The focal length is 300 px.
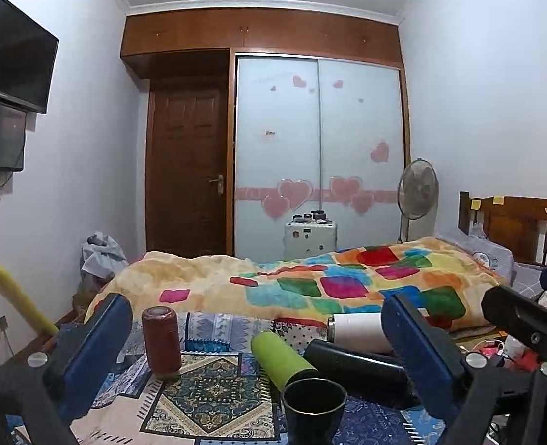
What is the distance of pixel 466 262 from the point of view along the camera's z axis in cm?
114.0

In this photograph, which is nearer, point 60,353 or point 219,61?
point 60,353

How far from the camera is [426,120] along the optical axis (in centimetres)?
211.1

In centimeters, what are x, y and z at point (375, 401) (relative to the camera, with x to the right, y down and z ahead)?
(16.0, 27.8, 38.9)

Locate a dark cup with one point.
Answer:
(314, 414)

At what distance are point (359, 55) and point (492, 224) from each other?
179.8 cm

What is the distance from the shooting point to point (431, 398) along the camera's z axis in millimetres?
69

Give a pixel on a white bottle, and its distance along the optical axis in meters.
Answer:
(358, 330), 0.520 meters

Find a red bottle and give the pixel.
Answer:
(161, 342)

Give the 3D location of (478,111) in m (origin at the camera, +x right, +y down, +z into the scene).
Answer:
(1.277, -0.657, 1.454)

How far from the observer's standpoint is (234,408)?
384mm

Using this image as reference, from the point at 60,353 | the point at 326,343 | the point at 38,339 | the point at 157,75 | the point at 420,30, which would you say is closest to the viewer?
the point at 60,353

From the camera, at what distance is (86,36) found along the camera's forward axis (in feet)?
4.918

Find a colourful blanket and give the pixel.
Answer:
[331, 281]

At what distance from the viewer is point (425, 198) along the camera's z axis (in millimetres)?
1942

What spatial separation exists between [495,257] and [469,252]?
145 mm

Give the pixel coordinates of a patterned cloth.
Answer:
(208, 409)

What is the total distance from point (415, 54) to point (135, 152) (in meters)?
2.815

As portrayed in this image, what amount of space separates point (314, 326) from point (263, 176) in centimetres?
173.6

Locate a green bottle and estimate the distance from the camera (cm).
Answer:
(282, 360), 43.9 cm

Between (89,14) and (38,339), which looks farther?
(89,14)

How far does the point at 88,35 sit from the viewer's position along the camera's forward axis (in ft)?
5.011

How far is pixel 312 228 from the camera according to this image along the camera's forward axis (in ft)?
6.760
